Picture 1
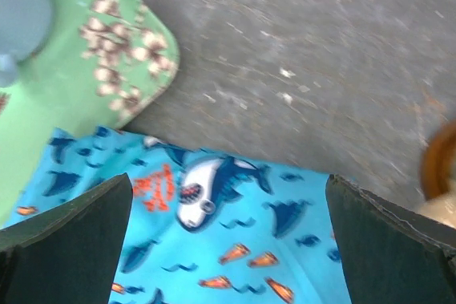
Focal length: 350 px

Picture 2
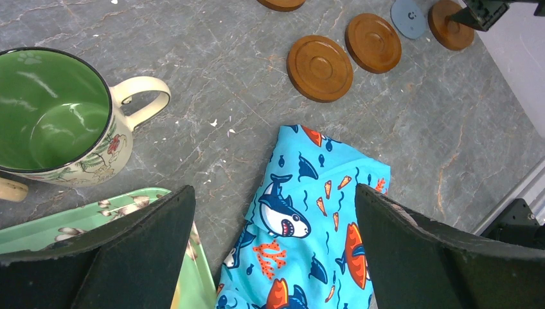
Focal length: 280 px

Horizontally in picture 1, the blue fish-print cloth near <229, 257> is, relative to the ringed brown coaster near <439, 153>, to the left.
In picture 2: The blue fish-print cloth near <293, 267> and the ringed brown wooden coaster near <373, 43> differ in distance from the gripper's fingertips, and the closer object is the blue fish-print cloth.
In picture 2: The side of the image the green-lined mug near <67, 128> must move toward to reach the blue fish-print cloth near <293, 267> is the right.
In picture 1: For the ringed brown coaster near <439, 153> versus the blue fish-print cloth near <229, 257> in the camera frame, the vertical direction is up.
